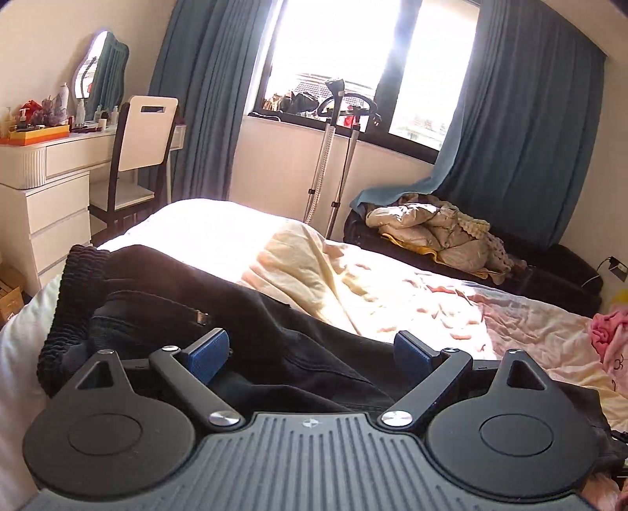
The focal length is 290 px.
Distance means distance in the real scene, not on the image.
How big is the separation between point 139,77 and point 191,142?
61.9 cm

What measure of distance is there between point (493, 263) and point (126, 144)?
1.852 m

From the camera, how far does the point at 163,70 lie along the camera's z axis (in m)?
1.483

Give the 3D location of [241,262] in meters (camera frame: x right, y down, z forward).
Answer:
(-0.122, 0.001, 0.515)

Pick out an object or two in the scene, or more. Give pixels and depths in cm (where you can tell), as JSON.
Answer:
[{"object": "dark trousers", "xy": [275, 334]}, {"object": "bed", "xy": [412, 299], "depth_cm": 58.1}]

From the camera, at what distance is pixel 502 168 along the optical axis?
4.928 feet

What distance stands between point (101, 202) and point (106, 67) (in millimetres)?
790

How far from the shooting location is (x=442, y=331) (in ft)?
1.696

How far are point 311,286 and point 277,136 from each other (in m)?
1.467

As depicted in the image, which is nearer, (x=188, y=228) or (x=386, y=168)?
(x=188, y=228)

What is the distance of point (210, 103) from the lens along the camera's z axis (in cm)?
157.2

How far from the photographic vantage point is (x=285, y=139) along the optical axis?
1703mm

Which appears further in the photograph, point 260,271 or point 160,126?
point 160,126

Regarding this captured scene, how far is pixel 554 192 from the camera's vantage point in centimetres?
149.6

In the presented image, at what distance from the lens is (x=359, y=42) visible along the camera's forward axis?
152.9cm

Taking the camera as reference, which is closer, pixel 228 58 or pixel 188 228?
pixel 188 228

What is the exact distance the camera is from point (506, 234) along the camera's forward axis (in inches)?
65.88

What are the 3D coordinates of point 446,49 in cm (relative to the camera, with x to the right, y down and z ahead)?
(90.2, -141.0, 141.1)
